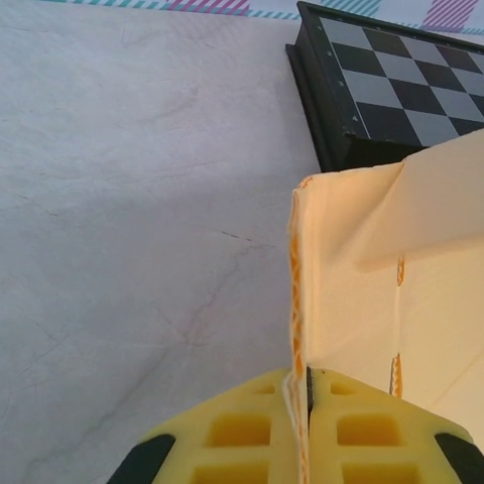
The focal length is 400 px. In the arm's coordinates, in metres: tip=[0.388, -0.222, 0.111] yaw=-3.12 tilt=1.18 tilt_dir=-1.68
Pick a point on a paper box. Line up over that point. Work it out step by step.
Paper box: pixel (438, 262)
Where the gripper would land: (237, 471)
Offset right in the picture ≈ 0.056 m
Offset up in the picture ≈ 0.057 m
Picture right, in the arm's axes = (cos(yaw), sin(yaw)) = (cos(-3.12), sin(-3.12)) = (-1.000, -0.022)
Picture up, in the arm's axes = (-sin(yaw), cos(yaw)) = (0.022, -1.000)
Move = offset right × picture right + offset up × picture up = 0.056 × (-1.000, -0.022) + 0.057 × (0.022, -1.000) = (-0.055, -0.058) m
New position = tip + move = (0.388, -0.222) + (-0.055, -0.058) = (0.333, -0.280) m
Length of the move = √((-0.055)² + (-0.058)²) = 0.080 m
Lined up before the move (within 0.02 m)? 0.080 ≥ 0.02, so no
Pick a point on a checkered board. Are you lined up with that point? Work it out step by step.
Checkered board: pixel (417, 85)
Where the gripper would land: (237, 471)
Offset right in the picture ≈ 0.112 m
Offset up in the picture ≈ 0.273 m
Picture right, in the arm's axes = (cos(yaw), sin(yaw)) = (cos(-3.12), sin(-3.12)) = (-1.000, -0.022)
Picture up, in the arm's axes = (-sin(yaw), cos(yaw)) = (0.022, -1.000)
Move = offset right × picture right + offset up × picture up = 0.112 × (-1.000, -0.022) + 0.273 × (0.022, -1.000) = (-0.106, -0.275) m
New position = tip + move = (0.388, -0.222) + (-0.106, -0.275) = (0.282, -0.497) m
Length of the move = √((-0.106)² + (-0.275)²) = 0.295 m
Lined up (within 0.02 m)? 0.295 ≥ 0.02, so no
